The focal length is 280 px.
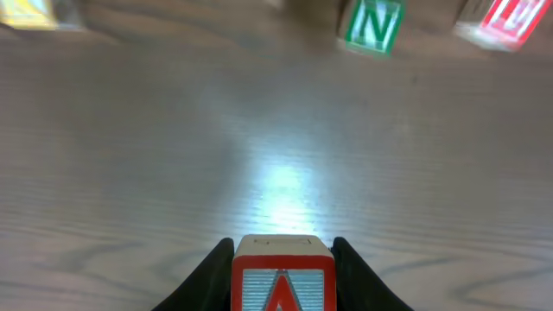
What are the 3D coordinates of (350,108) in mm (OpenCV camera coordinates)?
(54, -36, 214)

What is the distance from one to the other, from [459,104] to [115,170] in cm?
28.4

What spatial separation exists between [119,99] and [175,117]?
45mm

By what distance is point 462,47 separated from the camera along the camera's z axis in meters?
0.194

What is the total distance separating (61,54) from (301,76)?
7.00 inches

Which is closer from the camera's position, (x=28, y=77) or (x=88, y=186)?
(x=28, y=77)

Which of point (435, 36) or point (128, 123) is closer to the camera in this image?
point (435, 36)

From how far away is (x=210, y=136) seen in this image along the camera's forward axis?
0.744 feet

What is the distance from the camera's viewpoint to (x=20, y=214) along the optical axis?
0.263 metres

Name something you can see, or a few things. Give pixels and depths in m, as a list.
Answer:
- block (282, 289): 0.072 m

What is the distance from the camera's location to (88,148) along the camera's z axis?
0.234 meters

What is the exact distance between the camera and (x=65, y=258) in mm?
283

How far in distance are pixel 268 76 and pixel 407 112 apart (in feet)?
0.358

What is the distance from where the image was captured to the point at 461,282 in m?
0.277

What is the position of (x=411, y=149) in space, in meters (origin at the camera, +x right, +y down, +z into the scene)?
(0.107, -0.005, 0.225)

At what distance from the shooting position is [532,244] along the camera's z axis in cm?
25.6

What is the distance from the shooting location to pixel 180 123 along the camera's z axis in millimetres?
223

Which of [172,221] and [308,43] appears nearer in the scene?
[308,43]
